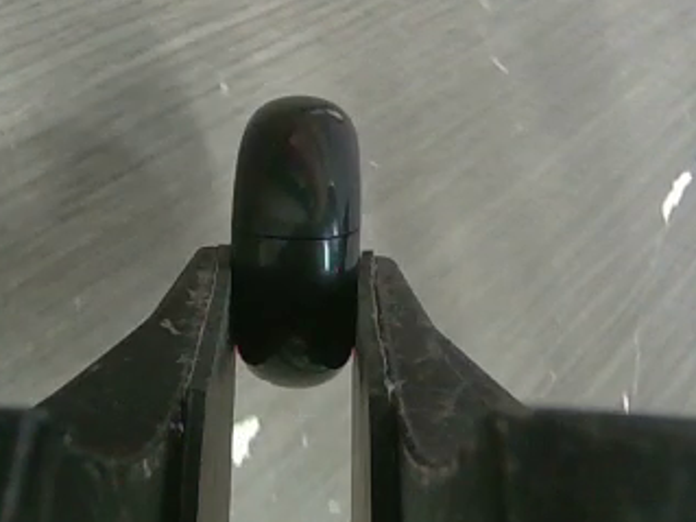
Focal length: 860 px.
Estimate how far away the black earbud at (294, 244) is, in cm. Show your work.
Actual size ≈ 4.5 cm
Edges: (292, 385), (298, 97)
Size in the image = √((298 − 292)² + (385 − 97)²) = 288 px
Depth = focal length × actual size ÷ size in the image = 860 × 4.5 ÷ 288 = 13.4 cm
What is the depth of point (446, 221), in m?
0.252
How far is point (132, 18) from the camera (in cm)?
18.3
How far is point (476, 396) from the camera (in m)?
0.086
